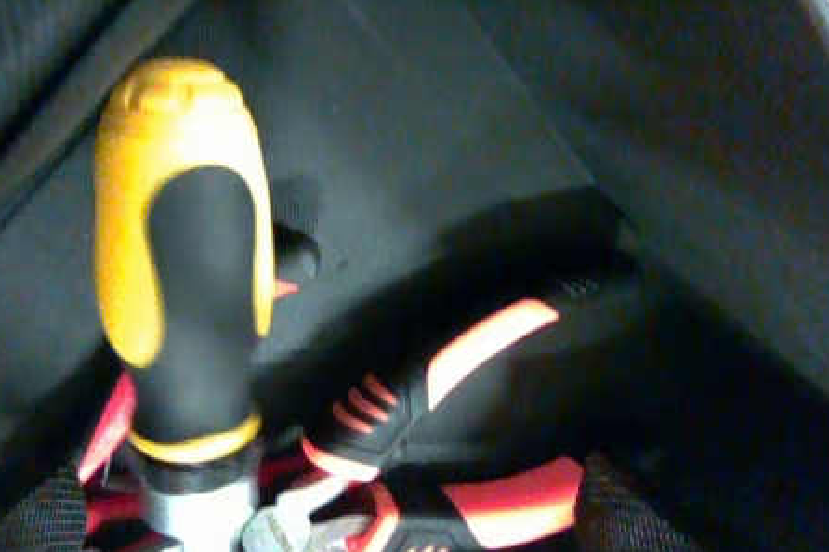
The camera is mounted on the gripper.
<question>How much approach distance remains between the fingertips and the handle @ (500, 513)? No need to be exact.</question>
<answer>About 4 centimeters</answer>
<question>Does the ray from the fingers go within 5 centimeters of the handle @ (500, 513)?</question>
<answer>No</answer>
